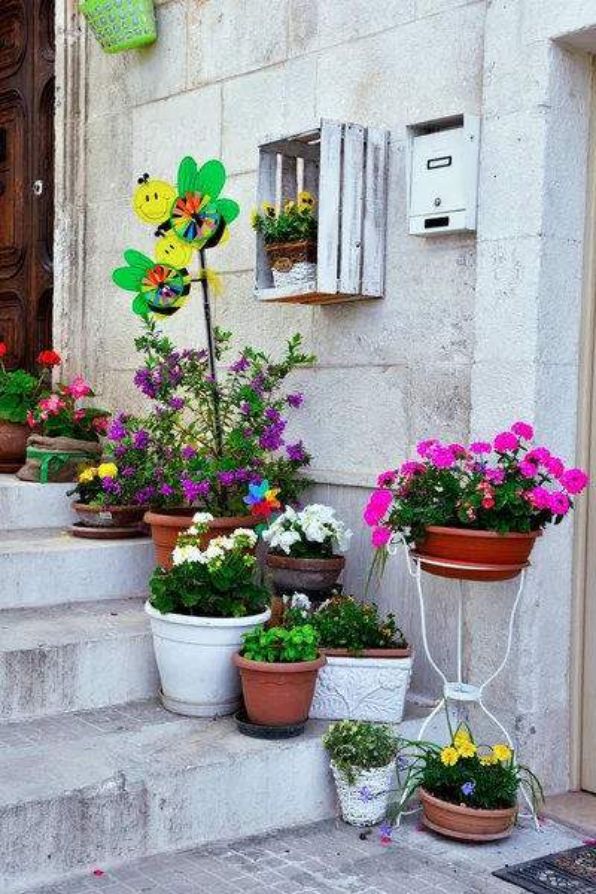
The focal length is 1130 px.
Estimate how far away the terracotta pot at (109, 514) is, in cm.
507.4
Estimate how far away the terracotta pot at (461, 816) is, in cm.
354.1
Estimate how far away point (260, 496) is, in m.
4.375
